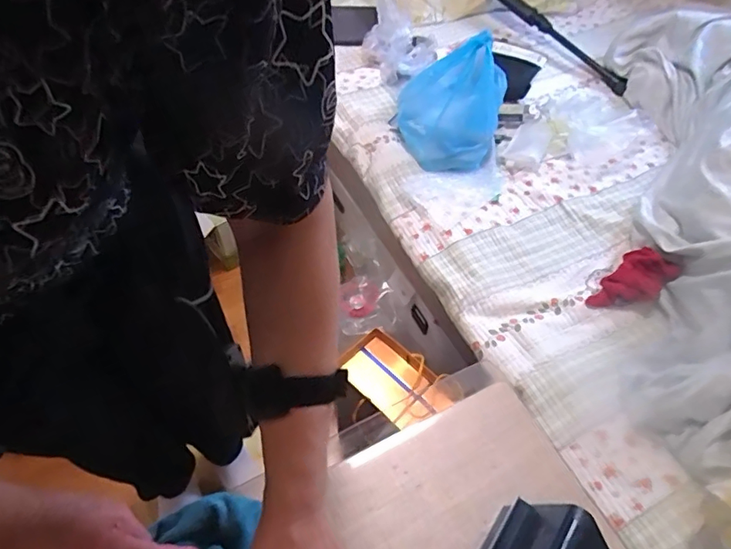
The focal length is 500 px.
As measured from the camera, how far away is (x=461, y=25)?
1.63 meters

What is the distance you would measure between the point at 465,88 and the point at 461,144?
0.409ft

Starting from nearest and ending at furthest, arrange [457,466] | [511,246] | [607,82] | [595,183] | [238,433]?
1. [457,466]
2. [238,433]
3. [511,246]
4. [595,183]
5. [607,82]

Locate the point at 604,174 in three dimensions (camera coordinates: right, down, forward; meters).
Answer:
(0.596, -0.250, 1.253)

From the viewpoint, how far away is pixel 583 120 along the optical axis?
122.4 centimetres

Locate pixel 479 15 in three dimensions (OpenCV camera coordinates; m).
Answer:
(0.373, -0.844, 1.650)

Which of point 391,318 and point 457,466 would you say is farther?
point 391,318

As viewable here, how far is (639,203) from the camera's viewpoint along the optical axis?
3.749 ft

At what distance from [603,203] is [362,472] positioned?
3.211 ft

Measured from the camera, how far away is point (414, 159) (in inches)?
48.35

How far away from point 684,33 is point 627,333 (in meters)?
0.92

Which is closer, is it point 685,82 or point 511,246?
point 511,246

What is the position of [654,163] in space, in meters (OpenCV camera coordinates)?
(0.716, -0.275, 1.242)

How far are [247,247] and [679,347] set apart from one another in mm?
810

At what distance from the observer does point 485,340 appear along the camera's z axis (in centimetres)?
95.5

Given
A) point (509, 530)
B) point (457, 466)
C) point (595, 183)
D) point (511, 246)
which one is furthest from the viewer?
point (595, 183)

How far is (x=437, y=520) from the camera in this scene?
0.47 m

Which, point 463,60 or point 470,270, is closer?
point 470,270

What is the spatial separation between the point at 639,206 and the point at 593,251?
0.16 metres

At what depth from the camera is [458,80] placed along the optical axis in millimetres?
1184

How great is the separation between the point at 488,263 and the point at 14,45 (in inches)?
38.04

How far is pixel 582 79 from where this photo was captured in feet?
4.82

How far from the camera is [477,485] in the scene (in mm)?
493
